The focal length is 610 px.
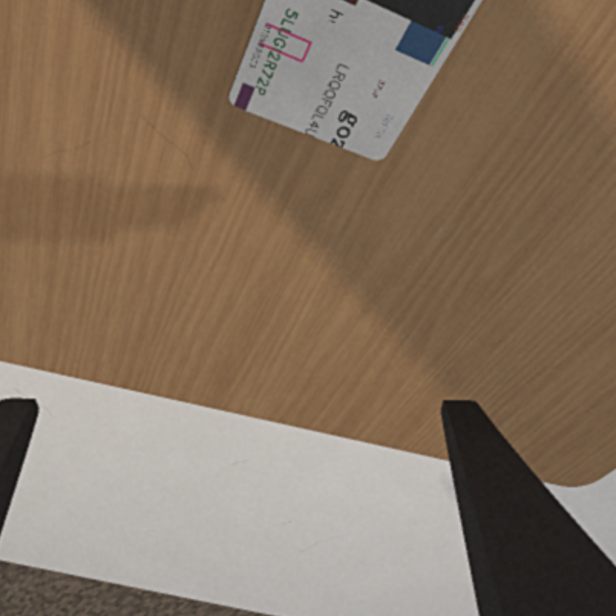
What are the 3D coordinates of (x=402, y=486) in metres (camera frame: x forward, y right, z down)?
(0.366, 0.055, 0.105)

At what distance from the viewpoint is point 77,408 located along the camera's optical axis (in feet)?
1.004

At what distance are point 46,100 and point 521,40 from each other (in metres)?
0.142

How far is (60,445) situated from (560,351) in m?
0.257

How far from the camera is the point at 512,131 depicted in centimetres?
19.4

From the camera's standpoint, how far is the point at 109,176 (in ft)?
0.672

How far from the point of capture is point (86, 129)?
0.192 meters

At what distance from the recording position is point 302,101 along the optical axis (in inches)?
7.28

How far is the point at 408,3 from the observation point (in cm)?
16.5

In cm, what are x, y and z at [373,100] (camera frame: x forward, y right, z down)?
(18.5, 2.0, -6.3)

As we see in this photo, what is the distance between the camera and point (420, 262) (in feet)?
0.770

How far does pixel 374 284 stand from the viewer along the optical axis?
0.243 metres

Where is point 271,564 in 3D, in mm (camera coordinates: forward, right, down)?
(449, -26, 185)

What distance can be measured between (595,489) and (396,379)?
169mm

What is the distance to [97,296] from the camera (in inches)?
9.69
